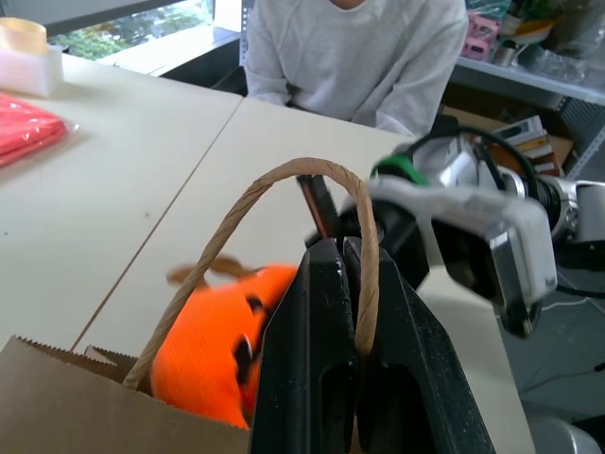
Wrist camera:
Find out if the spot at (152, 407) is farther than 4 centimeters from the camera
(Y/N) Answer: Y
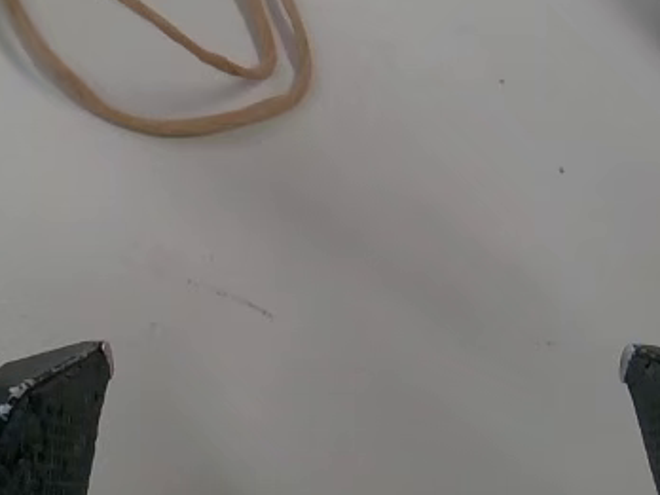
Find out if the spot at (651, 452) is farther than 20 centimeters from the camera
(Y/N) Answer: N
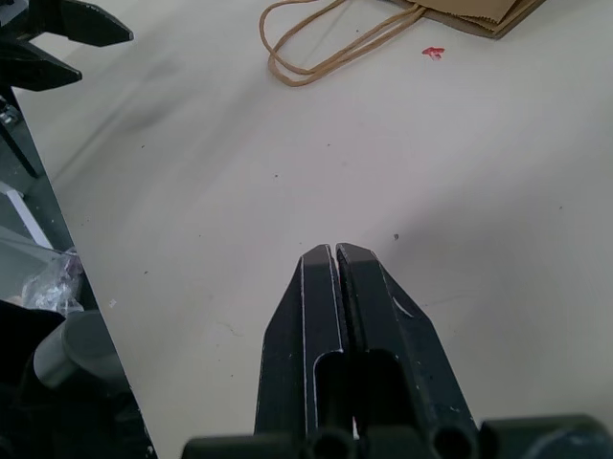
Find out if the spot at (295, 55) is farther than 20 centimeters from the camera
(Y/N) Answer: Y
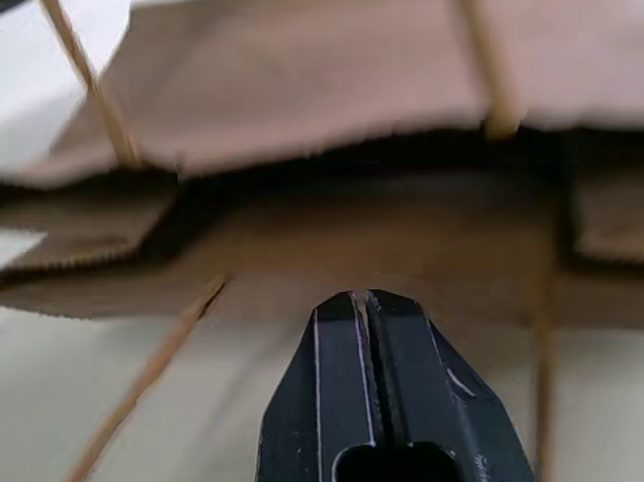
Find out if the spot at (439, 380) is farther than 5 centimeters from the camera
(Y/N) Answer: Y
